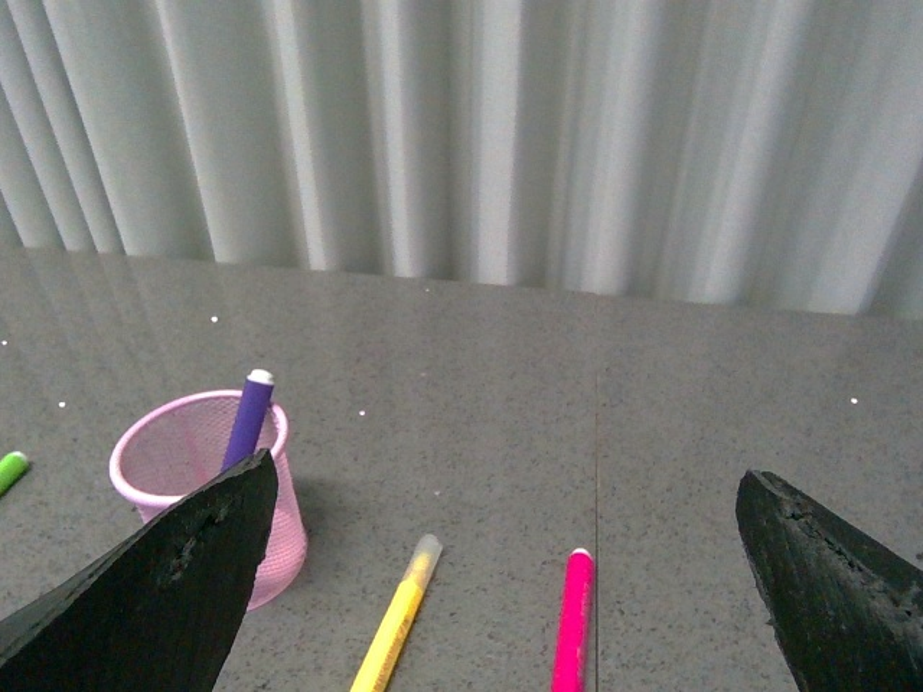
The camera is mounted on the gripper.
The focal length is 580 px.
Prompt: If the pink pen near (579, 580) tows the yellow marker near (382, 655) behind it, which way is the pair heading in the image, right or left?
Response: right

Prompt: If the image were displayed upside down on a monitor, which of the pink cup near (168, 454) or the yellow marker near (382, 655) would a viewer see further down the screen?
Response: the pink cup

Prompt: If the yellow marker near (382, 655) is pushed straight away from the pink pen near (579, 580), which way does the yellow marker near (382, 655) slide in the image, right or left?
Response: left

